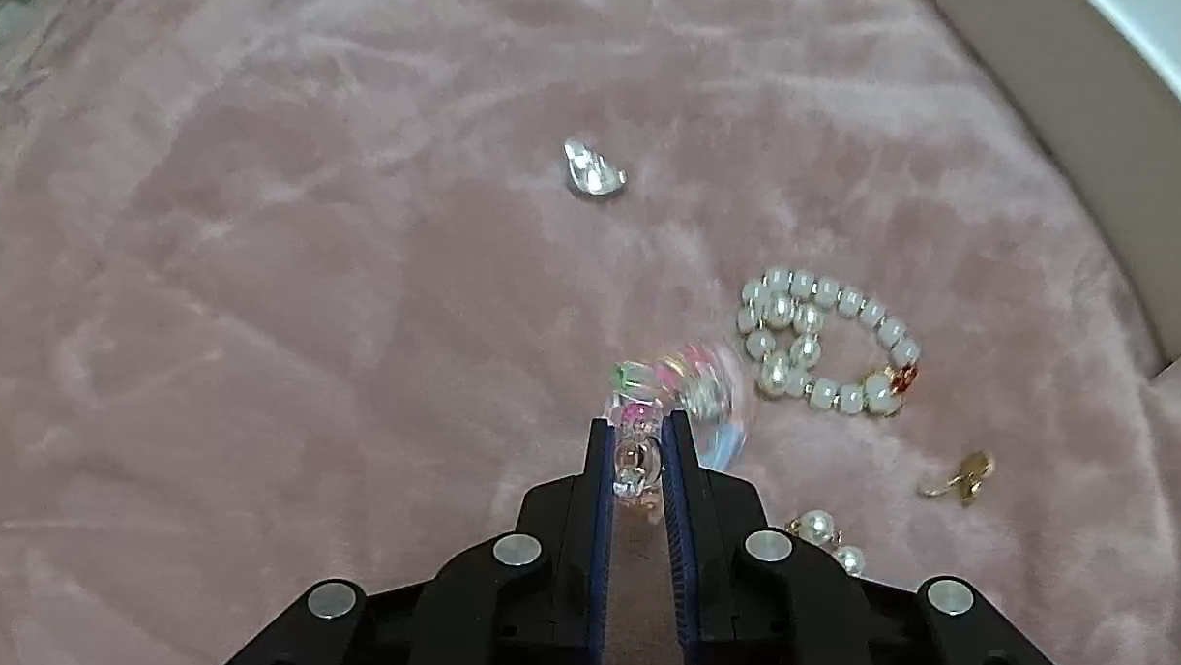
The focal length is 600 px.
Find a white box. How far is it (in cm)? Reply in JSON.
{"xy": [1117, 118], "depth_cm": 19.8}
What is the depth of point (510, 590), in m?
0.07
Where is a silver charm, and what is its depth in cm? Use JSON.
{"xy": [591, 175], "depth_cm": 24.4}
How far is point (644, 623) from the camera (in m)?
0.16
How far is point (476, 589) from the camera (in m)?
0.07
